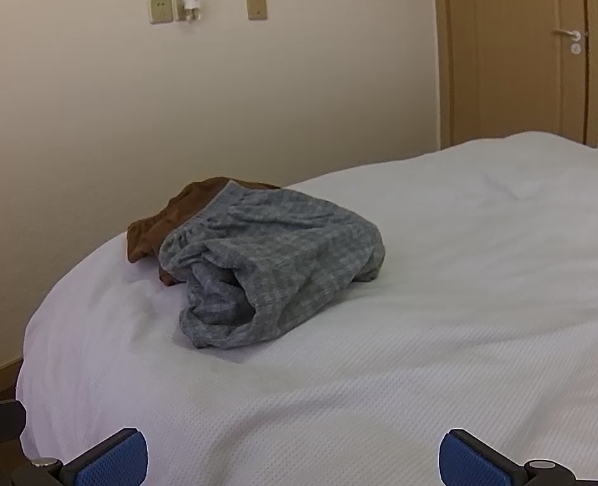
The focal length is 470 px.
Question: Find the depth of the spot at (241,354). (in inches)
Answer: Depth: 16 in.

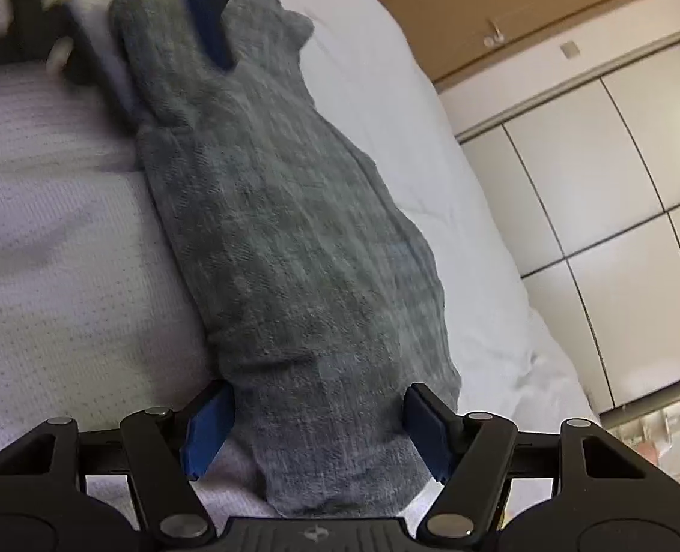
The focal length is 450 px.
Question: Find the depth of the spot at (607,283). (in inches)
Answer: Depth: 80 in.

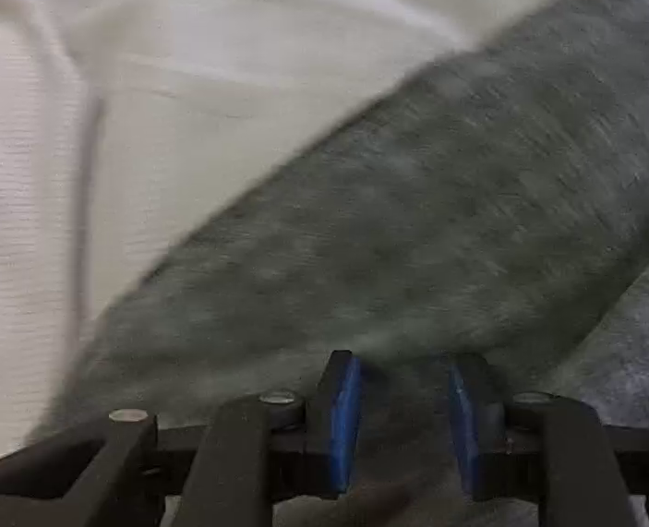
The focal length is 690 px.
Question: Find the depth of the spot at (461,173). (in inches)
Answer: Depth: 6 in.

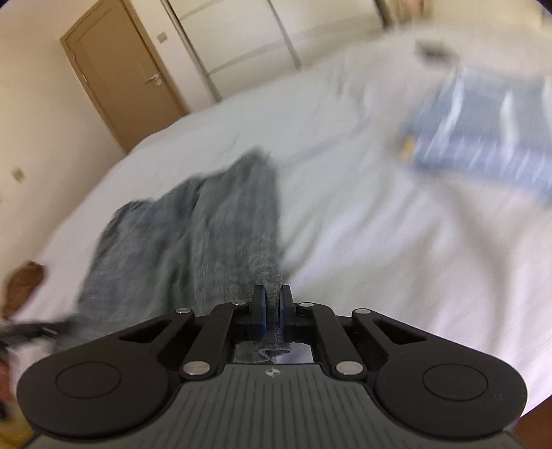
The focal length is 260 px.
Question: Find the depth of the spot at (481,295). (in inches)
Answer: Depth: 5 in.

